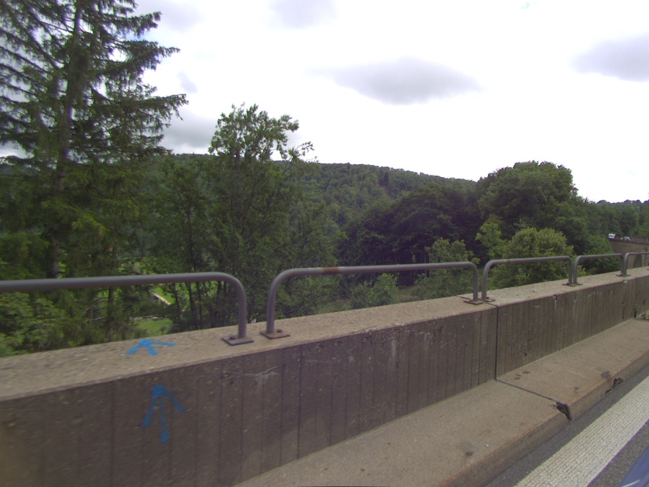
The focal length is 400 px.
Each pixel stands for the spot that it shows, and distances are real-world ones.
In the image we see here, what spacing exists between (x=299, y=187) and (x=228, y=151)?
412 centimetres

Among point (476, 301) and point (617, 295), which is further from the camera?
point (476, 301)

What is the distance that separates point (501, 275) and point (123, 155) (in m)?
50.0

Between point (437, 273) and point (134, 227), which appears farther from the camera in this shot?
point (437, 273)

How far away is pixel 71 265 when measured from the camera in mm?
14243

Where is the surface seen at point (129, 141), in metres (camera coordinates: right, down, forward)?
(-8.52, -4.31, 18.03)

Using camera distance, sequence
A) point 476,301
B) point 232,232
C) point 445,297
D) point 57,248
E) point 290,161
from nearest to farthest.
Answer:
point 57,248 < point 232,232 < point 290,161 < point 445,297 < point 476,301

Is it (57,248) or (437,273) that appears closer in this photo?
(57,248)

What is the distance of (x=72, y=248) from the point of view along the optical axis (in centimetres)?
1490

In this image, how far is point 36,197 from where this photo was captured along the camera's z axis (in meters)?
14.1

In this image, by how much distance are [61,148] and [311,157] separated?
38.5 ft

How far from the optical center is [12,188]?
12.6 m

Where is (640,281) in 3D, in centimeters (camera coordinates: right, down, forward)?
(566, 66, 696)

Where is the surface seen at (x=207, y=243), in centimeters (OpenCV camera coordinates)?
(-668, 2, 2350)

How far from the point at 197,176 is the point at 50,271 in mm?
9964

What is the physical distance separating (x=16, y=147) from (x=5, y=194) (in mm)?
4861

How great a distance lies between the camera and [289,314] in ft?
69.7

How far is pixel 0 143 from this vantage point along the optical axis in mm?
16247

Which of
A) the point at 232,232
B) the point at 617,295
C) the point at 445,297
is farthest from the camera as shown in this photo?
the point at 445,297

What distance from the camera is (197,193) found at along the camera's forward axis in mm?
23045

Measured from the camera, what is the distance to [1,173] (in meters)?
14.5

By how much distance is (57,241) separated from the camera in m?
15.1

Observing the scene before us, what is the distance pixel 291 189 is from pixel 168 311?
8509 millimetres
